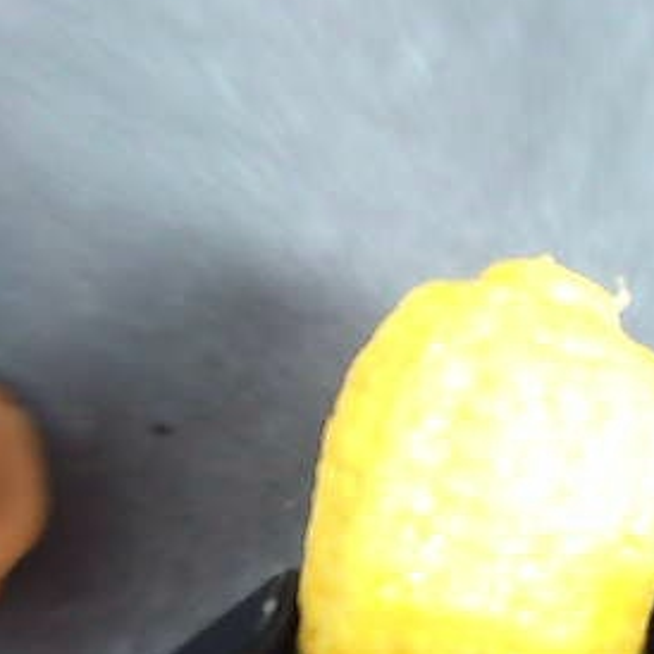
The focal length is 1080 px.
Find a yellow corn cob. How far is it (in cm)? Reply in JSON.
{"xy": [507, 466], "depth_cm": 9.6}
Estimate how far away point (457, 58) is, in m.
0.291
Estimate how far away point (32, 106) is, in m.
0.300
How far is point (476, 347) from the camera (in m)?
0.100
